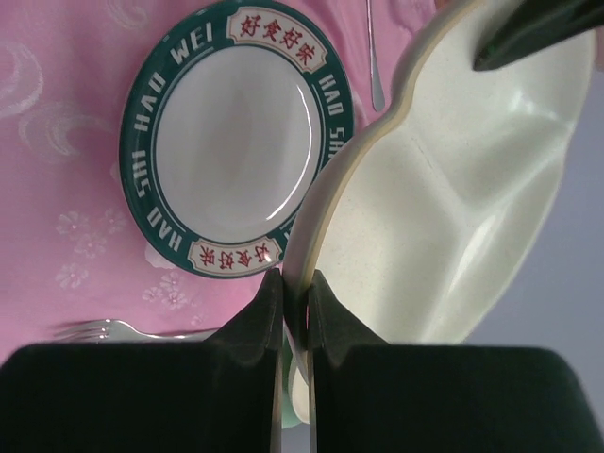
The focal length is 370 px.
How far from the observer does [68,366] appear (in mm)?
32

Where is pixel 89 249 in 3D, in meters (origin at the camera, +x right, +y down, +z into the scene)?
(-0.135, 0.012, 0.233)

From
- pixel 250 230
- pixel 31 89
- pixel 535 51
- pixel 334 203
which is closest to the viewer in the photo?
pixel 334 203

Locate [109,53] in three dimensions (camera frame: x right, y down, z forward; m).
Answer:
(-0.104, -0.096, 0.199)

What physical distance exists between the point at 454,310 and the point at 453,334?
15 mm

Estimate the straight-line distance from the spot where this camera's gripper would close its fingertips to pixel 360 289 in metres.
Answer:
0.045

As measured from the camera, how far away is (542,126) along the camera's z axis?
210mm

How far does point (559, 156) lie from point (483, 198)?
60 mm

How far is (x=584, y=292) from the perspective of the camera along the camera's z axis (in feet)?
1.863

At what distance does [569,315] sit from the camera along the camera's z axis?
0.586 meters

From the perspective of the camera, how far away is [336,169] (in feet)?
0.393

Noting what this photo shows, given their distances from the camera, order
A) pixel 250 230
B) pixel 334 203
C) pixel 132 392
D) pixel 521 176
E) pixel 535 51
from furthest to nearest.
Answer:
pixel 250 230 > pixel 521 176 > pixel 535 51 > pixel 334 203 > pixel 132 392

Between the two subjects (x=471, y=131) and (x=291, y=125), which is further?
(x=291, y=125)

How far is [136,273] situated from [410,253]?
0.185 m

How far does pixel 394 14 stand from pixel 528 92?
0.189 meters

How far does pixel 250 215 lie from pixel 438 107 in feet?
0.579

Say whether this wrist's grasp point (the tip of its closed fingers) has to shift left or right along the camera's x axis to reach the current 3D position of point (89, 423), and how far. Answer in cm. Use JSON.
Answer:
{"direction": "left", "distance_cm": 1.6}

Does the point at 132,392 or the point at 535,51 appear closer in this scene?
the point at 132,392

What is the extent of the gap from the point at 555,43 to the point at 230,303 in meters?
0.278

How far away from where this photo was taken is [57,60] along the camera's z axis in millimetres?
189

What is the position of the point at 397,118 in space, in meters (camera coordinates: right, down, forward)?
(0.032, -0.038, 0.124)

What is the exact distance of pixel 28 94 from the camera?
0.187m

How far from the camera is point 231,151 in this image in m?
0.274

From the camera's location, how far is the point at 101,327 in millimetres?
255

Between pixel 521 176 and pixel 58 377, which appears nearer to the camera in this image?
pixel 58 377

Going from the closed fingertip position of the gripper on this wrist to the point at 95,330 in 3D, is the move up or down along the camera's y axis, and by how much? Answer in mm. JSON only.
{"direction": "down", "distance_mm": 50}

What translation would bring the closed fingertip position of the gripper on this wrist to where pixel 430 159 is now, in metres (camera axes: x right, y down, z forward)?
(0.061, -0.052, 0.023)
